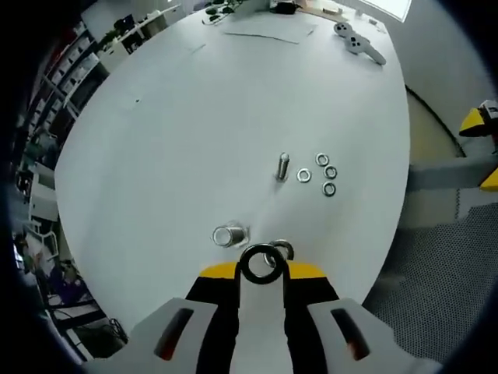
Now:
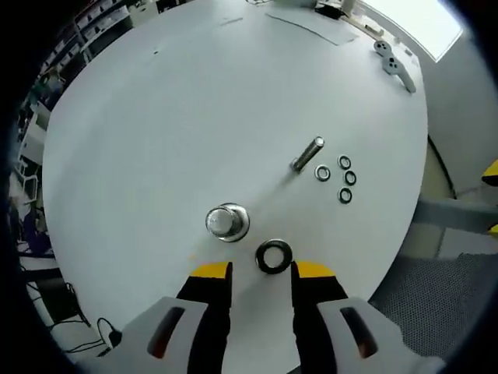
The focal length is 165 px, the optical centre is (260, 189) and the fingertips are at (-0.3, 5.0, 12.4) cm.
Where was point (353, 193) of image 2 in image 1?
[336, 185]
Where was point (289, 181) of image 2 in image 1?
[276, 189]
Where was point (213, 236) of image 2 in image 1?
[223, 248]
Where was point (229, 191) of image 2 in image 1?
[228, 209]
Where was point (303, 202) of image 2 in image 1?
[292, 204]
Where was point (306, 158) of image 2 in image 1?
[282, 170]
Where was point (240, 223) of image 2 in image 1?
[241, 234]
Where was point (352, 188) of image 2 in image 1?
[335, 181]
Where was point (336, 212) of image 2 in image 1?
[324, 206]
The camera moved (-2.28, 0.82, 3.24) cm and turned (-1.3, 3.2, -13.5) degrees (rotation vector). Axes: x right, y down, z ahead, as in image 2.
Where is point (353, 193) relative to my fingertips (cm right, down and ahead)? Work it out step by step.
Match in image 1: (336, 185)
Lens distortion: too large to triangulate
Estimated depth: about 17.6 cm
Right of the camera: about 11.2 cm
Down from the camera: about 0.5 cm
Offset = (right, down, depth) - fingertips = (11.2, 0.5, 17.6) - (-0.3, 5.0, 12.4) = (11.5, -4.5, 5.2) cm
Would the fingertips close on that exact spot? no
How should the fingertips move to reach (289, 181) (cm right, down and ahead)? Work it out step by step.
Match in image 1: (276, 189)
Lens distortion: small
Without the rotation = (276, 189) rotated by (1.3, -3.2, 13.5) degrees = (267, 188)
Shift in x = 267 - 289 = -22 px
Pixels from centre = 267 - 260 = 7 px
Depth = (focal length * move right - pixels from centre * move ahead) / shift = (165 * (-2.28) - 7 * 3.24) / (-22) = (-376.2 - 22.68) / (-22) = -398.88 / (-22) = 18.1 cm
Right of the camera = (x - centre x) * depth / focal length = (289 - 260) * 18.1 / 165 = 3.2 cm
Down from the camera = (y - centre y) * depth / focal length = (181 - 189) * 18.1 / 165 = -0.9 cm
Offset = (right, down, depth) - fingertips = (3.2, -0.9, 18.1) - (-0.3, 5.0, 12.4) = (3.5, -5.9, 5.7) cm
Would the fingertips close on that exact spot? no
